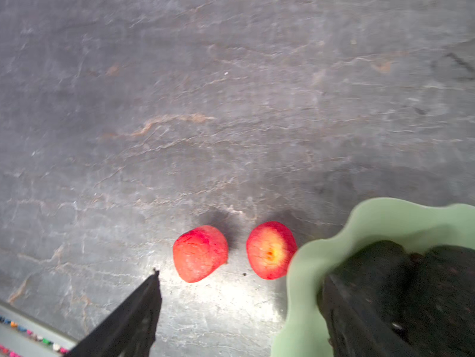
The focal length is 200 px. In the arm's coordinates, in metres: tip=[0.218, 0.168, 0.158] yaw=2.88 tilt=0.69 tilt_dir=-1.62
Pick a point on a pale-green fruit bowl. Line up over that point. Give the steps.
Pale-green fruit bowl: at (421, 227)
Spot straight below the gripper: (256, 251)
Offset right in the image: about 0.137 m
Offset up in the image: about 0.021 m
Image right, in the arm's axes = (cos(yaw), sin(yaw)) = (cos(2.88), sin(2.88)) = (-0.966, 0.259)
Image up, in the arm's axes = (-sin(yaw), cos(yaw)) = (-0.259, -0.966)
Move = offset right * image right + offset up * image up = 0.137 * (-0.966, 0.259) + 0.021 * (-0.259, -0.966) = (-0.138, 0.015) m
Target = tip + move = (0.218, 0.168) + (-0.138, 0.015) = (0.080, 0.183) m
Distance to move = sqrt((-0.138)^2 + 0.015^2) = 0.139 m
Lined up already (within 0.02 m)? 0.139 >= 0.02, so no
